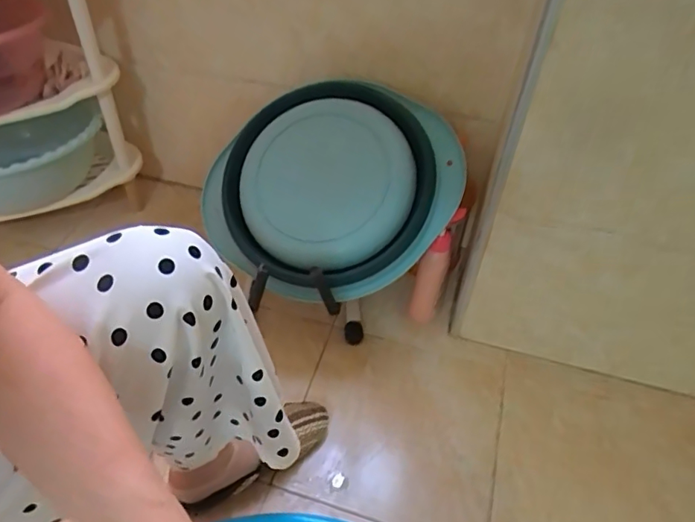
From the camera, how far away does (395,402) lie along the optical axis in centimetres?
84.6

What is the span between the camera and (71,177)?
3.523 ft

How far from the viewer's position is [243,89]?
3.321 feet

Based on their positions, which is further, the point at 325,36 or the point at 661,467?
the point at 325,36

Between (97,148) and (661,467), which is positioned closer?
(661,467)

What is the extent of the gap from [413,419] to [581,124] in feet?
1.56

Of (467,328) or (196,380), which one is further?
(467,328)

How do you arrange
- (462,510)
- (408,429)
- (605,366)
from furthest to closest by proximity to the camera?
(605,366)
(408,429)
(462,510)

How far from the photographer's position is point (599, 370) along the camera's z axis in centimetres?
90.4

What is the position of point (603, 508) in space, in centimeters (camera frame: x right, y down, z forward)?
(34.6, 33.8, 75.0)

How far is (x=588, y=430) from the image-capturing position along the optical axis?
32.86 inches

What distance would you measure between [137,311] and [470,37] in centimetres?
81.4

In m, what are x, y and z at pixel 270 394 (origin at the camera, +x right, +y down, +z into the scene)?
(-0.071, 0.120, 0.477)

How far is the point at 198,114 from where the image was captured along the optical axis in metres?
1.07

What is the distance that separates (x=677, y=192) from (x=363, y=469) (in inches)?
21.51

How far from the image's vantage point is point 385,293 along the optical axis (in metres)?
1.04

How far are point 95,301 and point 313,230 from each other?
1.633 feet

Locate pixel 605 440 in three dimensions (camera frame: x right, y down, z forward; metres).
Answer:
(0.385, 0.269, 0.826)

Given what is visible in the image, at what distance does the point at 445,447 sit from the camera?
79.7 centimetres

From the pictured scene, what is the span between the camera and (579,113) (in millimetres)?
631

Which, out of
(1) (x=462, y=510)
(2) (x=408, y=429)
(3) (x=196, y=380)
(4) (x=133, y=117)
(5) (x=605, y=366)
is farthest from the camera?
(4) (x=133, y=117)

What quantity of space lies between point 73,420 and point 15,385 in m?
0.04

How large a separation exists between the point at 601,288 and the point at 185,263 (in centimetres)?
64.6
